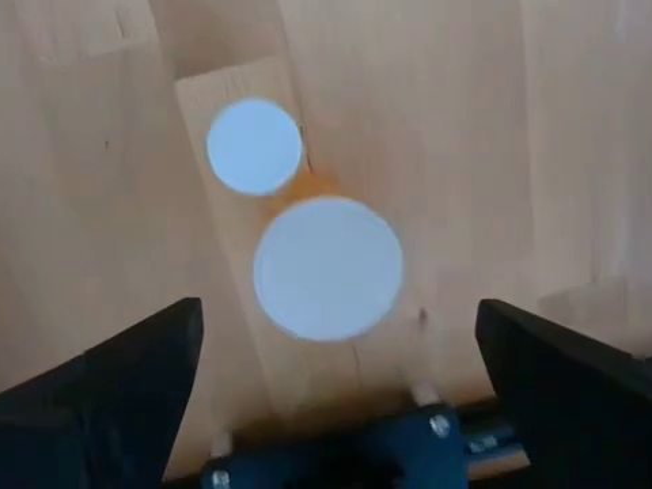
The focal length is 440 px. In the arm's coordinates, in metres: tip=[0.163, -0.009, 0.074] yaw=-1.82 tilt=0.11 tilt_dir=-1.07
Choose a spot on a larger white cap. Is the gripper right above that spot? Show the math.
Larger white cap: at (329, 266)
Spot straight below the gripper: (323, 282)
Gap right in the image ≈ 0.002 m
Gap up in the image ≈ 0.006 m
Image right, in the arm's axes = (cos(yaw), sin(yaw)) = (cos(-1.82), sin(-1.82)) = (-0.247, -0.969)
Image up, in the arm's axes = (-sin(yaw), cos(yaw)) = (0.969, -0.247)
Move = gap right × image right + gap up × image up = 0.002 × (-0.247, -0.969) + 0.006 × (0.969, -0.247) = (0.005, -0.003) m
Target = tip + move = (0.163, -0.009) + (0.005, -0.003) = (0.168, -0.012) m
Distance to move = √(0.005² + (-0.003)²) = 0.006 m
Lined up (within 0.02 m)? 0.006 < 0.02, so yes
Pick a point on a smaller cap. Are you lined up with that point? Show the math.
Smaller cap: at (254, 146)
Spot straight below the gripper: (323, 282)
Gap right in the image ≈ -0.019 m
Gap up in the image ≈ 0.039 m
Image right, in the arm's axes = (cos(yaw), sin(yaw)) = (cos(-1.82), sin(-1.82)) = (-0.247, -0.969)
Image up, in the arm's axes = (-sin(yaw), cos(yaw)) = (0.969, -0.247)
Move = gap right × image right + gap up × image up = -0.019 × (-0.247, -0.969) + 0.039 × (0.969, -0.247) = (0.042, 0.009) m
Target = tip + move = (0.163, -0.009) + (0.042, 0.009) = (0.205, 0.000) m
Distance to move = √(0.042² + 0.009²) = 0.043 m
Lined up (within 0.02 m)? 0.043 ≥ 0.02, so no
